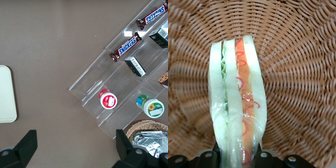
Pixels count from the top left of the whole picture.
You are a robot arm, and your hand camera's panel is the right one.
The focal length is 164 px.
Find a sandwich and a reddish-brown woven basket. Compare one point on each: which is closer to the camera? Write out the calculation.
Sandwich: at (238, 108), depth: about 14.6 cm
Reddish-brown woven basket: at (318, 70), depth: about 22.0 cm
Depths: 14.6 < 22.0
Answer: sandwich
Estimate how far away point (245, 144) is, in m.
0.132
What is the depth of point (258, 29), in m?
0.216
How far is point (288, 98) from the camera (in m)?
0.232
